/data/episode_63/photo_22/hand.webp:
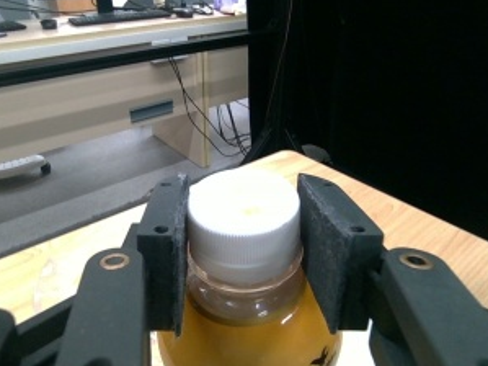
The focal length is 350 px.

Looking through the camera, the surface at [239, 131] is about 207 cm away.
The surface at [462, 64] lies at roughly 121 cm from the camera.
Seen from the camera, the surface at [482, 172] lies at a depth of 128 cm.
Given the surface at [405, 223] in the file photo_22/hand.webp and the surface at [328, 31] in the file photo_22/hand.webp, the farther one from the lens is the surface at [328, 31] in the file photo_22/hand.webp.
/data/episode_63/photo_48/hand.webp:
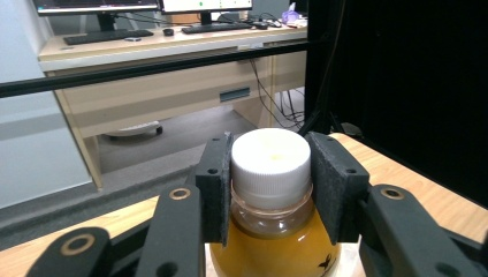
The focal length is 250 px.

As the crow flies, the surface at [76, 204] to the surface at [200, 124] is 103 cm.
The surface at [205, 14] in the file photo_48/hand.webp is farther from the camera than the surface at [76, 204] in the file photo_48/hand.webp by 35 cm.
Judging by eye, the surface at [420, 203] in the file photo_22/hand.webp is 150 cm from the camera.
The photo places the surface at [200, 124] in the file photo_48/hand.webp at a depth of 206 cm.
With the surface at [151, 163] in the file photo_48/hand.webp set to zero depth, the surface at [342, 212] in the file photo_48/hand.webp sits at -155 cm.
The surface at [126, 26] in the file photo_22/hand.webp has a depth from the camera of 134 cm.
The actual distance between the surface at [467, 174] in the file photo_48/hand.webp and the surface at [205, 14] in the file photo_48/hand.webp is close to 172 cm.
